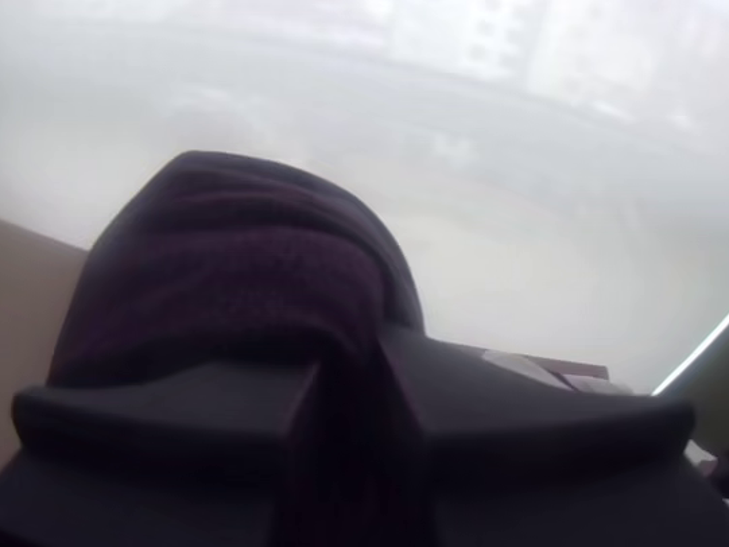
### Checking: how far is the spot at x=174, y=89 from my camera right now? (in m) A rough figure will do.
0.50 m

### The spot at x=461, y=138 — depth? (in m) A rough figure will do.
0.50 m

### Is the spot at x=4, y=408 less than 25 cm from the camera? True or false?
false

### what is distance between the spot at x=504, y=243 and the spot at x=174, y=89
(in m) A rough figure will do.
0.47 m

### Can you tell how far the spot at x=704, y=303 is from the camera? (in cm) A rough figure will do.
60 cm

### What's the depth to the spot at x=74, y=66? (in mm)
487 mm

